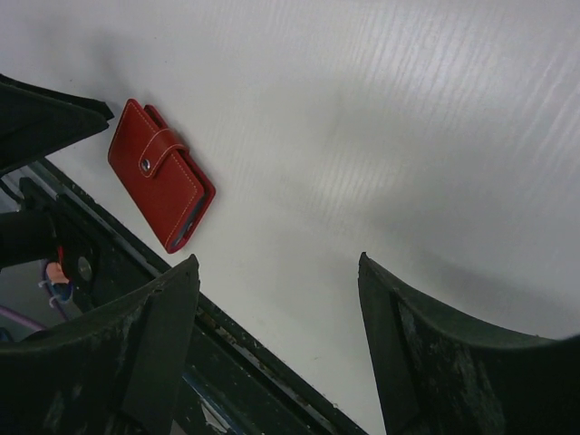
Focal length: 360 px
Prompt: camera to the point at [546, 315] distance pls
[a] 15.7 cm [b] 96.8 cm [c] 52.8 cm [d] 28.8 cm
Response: a

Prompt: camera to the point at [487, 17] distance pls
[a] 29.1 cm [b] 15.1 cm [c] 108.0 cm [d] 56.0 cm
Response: b

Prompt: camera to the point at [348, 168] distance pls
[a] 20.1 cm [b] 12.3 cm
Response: a

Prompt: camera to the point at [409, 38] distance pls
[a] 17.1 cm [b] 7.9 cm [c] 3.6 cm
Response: a

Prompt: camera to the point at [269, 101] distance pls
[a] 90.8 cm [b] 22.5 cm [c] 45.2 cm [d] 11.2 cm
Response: b

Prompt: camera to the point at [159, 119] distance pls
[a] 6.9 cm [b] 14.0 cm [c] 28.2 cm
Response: c

